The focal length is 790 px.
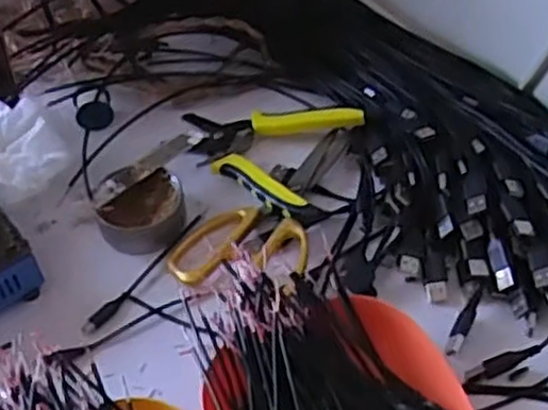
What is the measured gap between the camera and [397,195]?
53.3 cm

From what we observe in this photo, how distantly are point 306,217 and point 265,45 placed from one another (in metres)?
0.18

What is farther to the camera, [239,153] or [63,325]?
[239,153]

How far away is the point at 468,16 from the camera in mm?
677

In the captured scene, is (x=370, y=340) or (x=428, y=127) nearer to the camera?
(x=370, y=340)

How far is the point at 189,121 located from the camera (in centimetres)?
63.7

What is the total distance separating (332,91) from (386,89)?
1.65 inches

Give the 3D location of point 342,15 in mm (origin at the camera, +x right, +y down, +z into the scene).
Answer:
(58, -163, 688)

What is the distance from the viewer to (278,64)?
2.133 ft

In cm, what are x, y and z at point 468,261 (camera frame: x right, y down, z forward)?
(12.7, 3.7, 51.8)

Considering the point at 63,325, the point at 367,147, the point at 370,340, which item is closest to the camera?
the point at 370,340

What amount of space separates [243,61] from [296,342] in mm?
296

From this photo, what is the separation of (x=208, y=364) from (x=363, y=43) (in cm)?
32.7

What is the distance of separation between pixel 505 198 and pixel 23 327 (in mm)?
328

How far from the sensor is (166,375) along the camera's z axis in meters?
0.49

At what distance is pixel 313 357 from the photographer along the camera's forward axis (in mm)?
442

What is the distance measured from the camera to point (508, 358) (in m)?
0.47

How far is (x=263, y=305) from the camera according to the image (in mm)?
455

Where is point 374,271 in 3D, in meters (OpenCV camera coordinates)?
(0.066, 0.044, 0.528)

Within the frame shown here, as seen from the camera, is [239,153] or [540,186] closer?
[540,186]

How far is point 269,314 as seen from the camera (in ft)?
1.48

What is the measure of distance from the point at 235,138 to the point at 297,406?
0.25 m

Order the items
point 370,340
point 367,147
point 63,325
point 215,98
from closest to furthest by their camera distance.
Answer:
point 370,340
point 63,325
point 367,147
point 215,98
